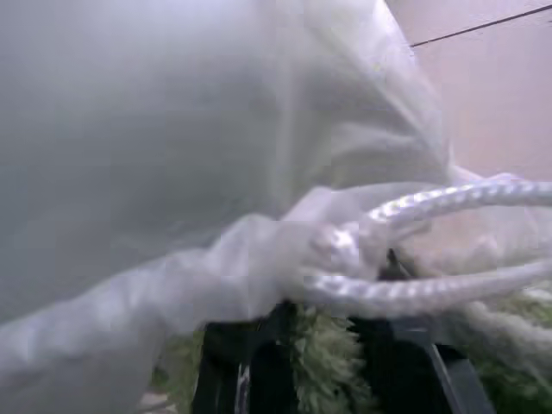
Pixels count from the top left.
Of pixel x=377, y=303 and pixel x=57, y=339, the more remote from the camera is pixel x=57, y=339.
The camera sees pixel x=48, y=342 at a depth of 11 cm.
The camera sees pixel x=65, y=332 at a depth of 11 cm.
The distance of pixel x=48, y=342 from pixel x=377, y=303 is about 10 cm.
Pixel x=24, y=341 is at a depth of 11 cm.
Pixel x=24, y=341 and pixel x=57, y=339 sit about 1 cm from each other.
